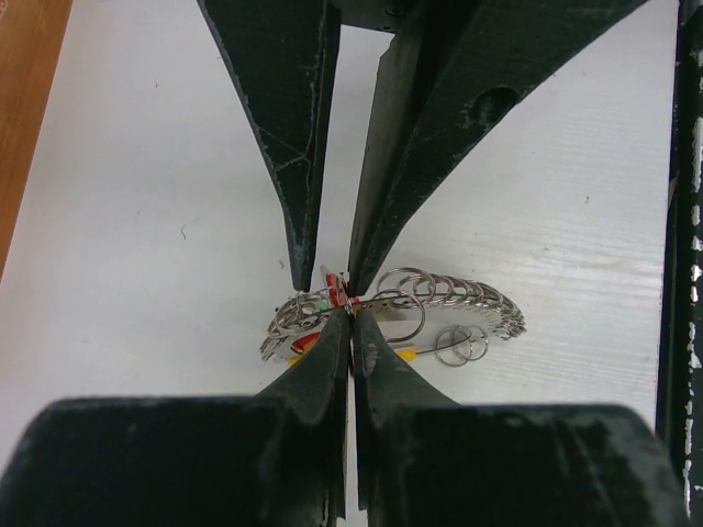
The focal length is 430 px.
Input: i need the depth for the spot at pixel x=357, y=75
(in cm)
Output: 30.1
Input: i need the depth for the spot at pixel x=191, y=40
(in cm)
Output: 33.3
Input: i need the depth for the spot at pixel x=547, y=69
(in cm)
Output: 6.5
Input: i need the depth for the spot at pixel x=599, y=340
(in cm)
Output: 24.2
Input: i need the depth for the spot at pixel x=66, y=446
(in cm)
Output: 3.1
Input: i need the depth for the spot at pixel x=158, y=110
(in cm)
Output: 32.5
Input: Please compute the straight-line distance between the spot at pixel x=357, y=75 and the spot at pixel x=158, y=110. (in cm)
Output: 15.5
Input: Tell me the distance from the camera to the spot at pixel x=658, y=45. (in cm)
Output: 26.8
